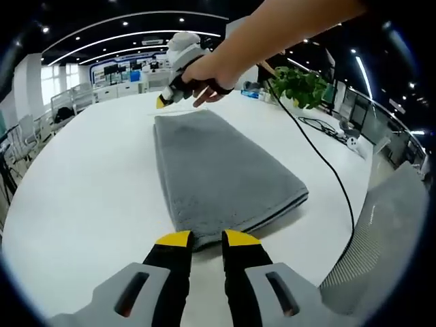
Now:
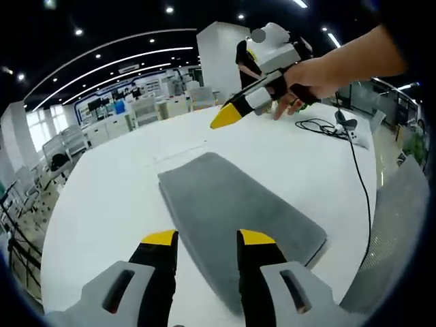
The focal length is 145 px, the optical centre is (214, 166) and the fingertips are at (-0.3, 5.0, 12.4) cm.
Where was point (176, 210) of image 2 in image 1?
[164, 153]
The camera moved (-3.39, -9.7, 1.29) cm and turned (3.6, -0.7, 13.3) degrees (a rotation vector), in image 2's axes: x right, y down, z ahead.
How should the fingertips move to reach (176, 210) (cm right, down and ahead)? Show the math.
In image 1: (164, 153)
Lens distortion: too large to triangulate
Estimated depth ≈ 28.0 cm
Right of the camera ≈ -7.9 cm
Down from the camera ≈ 9.2 cm
Offset = (right, down, depth) - fingertips = (-7.9, 9.2, 28.0) - (-0.3, 5.0, 12.4) = (-7.6, 4.2, 15.6) cm
If I closed now, would that point be between the fingertips? no
